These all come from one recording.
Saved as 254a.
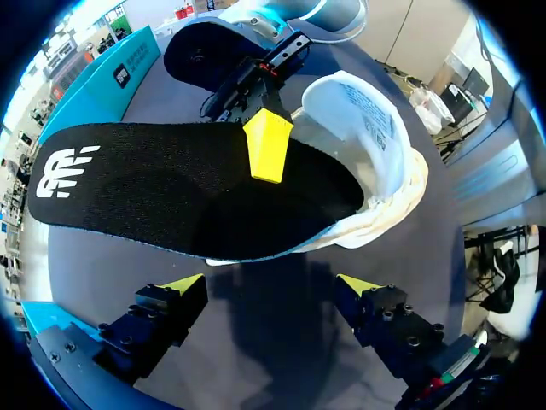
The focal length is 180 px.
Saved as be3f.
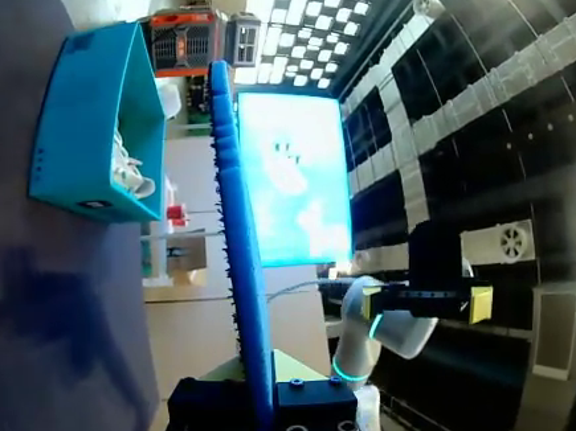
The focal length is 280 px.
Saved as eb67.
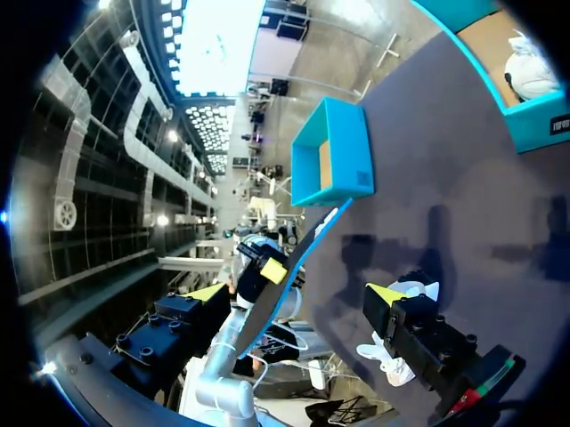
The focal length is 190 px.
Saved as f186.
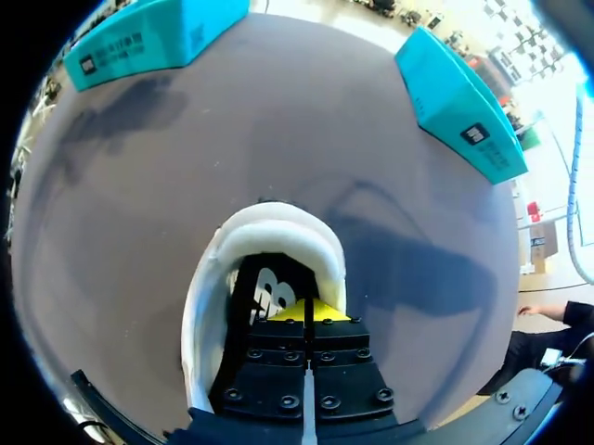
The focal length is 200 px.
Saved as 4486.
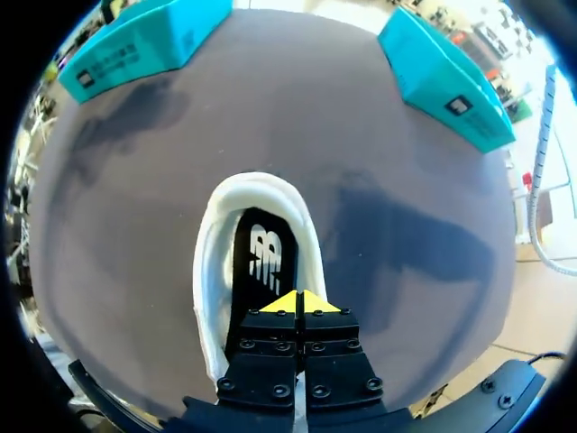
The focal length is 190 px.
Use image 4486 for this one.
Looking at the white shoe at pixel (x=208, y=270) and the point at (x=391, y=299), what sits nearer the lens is the white shoe at pixel (x=208, y=270).
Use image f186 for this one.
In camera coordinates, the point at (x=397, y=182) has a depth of 233 mm.
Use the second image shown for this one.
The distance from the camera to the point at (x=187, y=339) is 1924 mm.
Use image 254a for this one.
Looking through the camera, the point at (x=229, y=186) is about 84 mm away.
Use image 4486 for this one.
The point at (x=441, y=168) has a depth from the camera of 268 mm.
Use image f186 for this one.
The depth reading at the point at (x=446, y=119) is 237 mm.
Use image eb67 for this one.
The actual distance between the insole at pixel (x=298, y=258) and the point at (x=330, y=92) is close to 2849 mm.
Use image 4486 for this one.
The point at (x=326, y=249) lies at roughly 209 mm from the camera.
